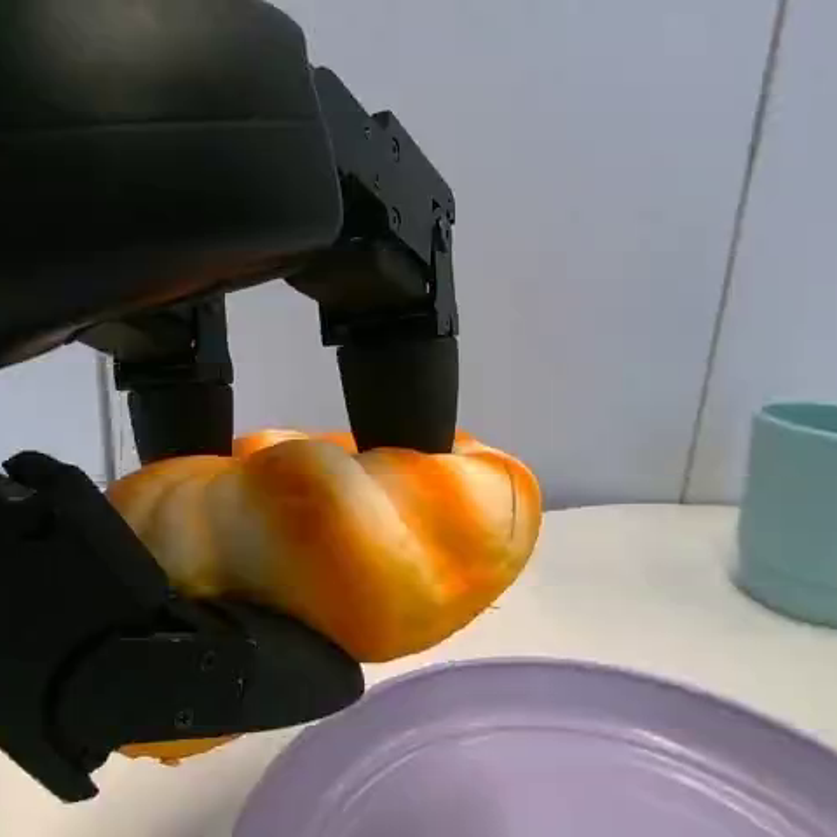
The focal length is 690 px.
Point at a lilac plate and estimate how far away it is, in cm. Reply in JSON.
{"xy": [492, 748], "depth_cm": 21.7}
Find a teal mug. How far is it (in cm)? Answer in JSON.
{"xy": [822, 501], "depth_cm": 29.2}
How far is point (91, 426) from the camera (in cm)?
43.9
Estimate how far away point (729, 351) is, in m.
0.414
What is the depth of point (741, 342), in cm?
41.3
